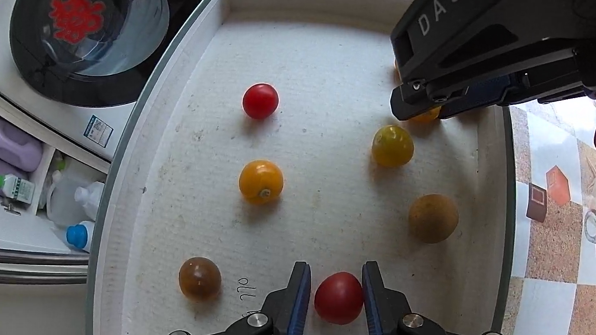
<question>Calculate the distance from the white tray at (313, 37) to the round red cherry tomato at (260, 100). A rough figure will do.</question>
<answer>0.07 metres.</answer>
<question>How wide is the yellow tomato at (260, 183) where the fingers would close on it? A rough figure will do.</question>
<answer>0.02 metres.</answer>
